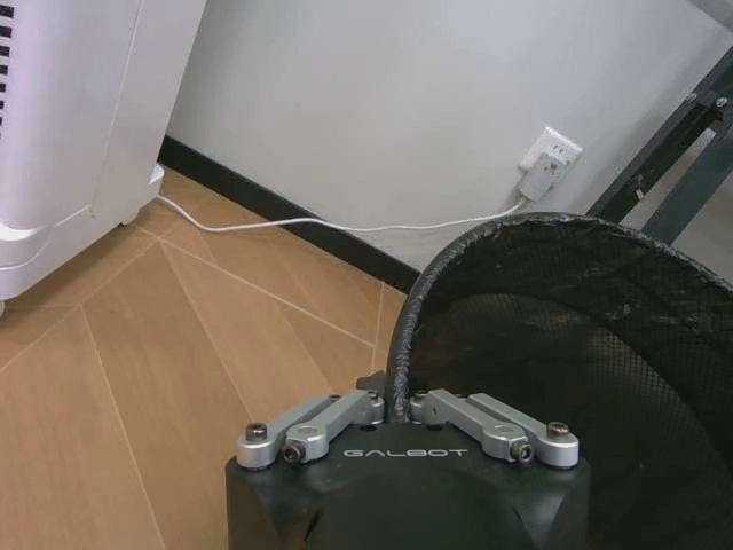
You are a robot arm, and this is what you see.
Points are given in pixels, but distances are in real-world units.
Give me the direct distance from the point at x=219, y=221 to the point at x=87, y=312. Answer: Approximately 34.1 cm
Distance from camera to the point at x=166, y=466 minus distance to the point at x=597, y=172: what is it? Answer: Approximately -38.4 cm
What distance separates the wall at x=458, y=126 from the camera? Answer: Approximately 82.0 cm
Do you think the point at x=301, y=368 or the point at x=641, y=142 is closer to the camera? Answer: The point at x=301, y=368
